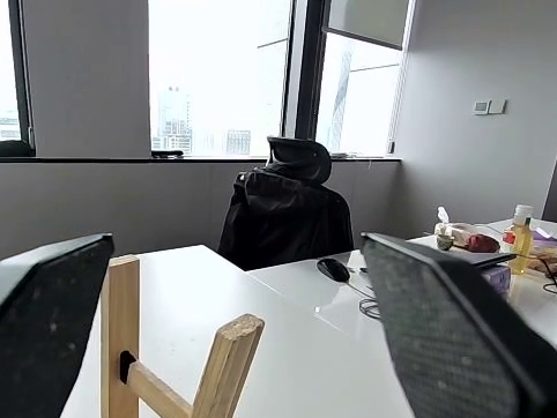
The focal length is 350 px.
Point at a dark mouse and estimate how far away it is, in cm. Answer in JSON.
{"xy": [328, 266], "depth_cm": 94.6}
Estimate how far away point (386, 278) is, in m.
0.087
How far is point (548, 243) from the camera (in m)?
1.134
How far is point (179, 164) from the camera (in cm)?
169.0
